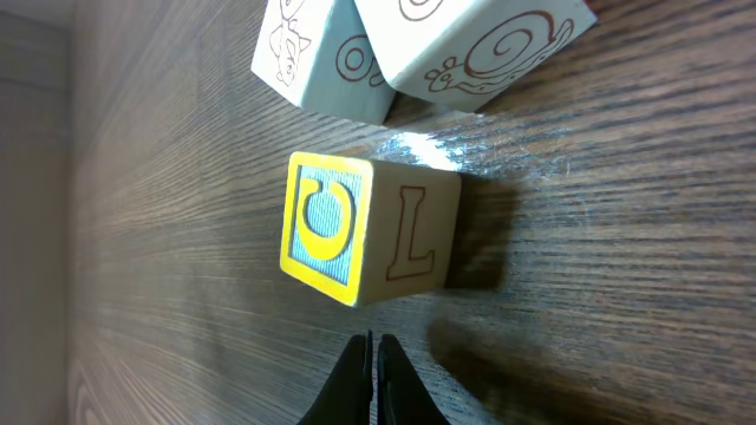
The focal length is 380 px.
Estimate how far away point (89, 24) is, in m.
0.49
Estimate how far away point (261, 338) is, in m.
0.16
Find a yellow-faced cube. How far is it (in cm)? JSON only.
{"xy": [371, 208], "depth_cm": 7.1}
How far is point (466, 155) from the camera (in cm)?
9.1
